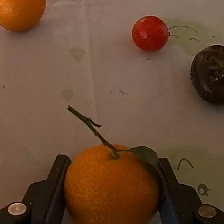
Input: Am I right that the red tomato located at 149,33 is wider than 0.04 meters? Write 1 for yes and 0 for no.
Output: 0
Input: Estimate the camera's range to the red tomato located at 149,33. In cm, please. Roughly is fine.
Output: around 16 centimeters
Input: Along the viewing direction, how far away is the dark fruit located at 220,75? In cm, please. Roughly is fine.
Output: around 14 centimeters
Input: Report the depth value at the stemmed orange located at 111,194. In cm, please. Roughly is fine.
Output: around 8 centimeters
